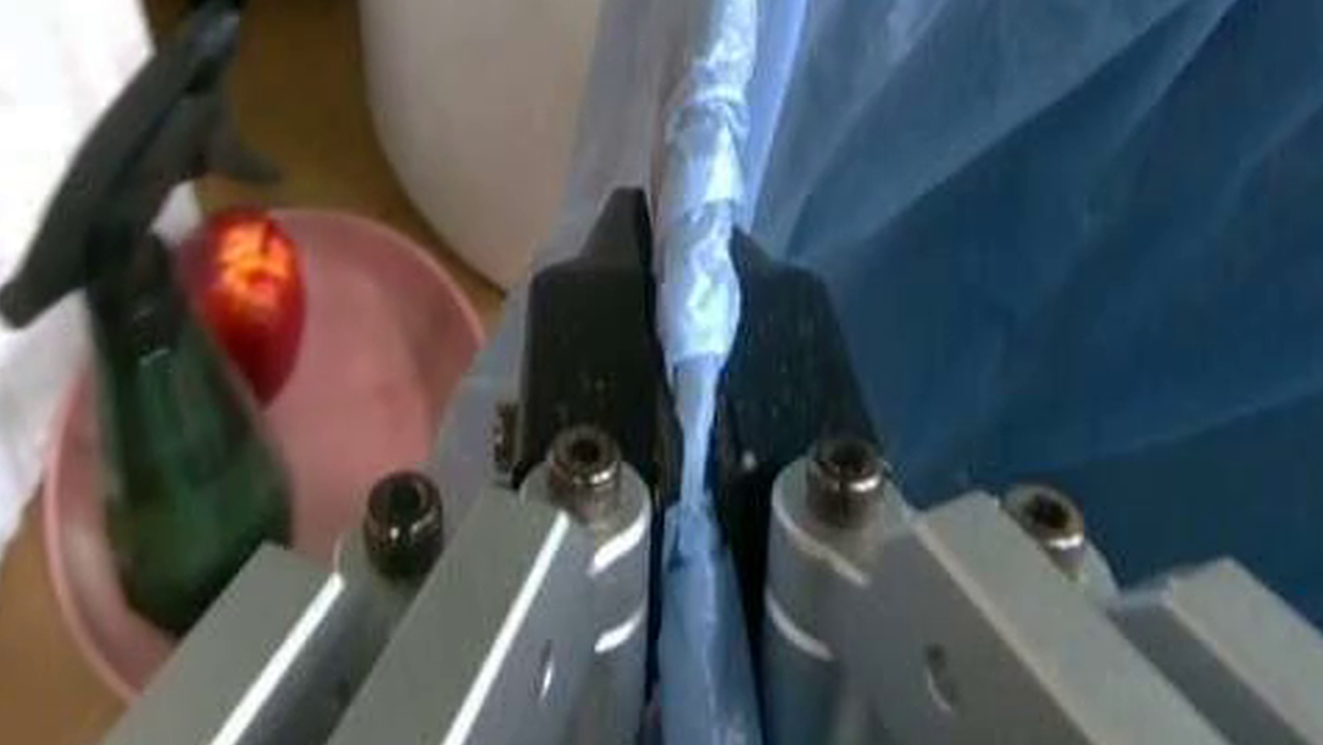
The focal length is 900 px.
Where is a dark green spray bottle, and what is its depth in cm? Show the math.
Location: (195, 476)
Edge pixels: (129, 85), (152, 618)
Size in pixels = sqrt((152 - 129)**2 + (618 - 85)**2) = 533 px
Physical size ~ 19.1 cm
Depth = focal length * physical size / size in pixels = 900 * 19.1 / 533 = 32.3 cm
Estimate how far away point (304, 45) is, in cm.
58.7
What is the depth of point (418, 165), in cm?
51.5
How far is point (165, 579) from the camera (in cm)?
36.3
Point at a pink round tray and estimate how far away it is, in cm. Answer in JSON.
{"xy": [393, 334], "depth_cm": 49.6}
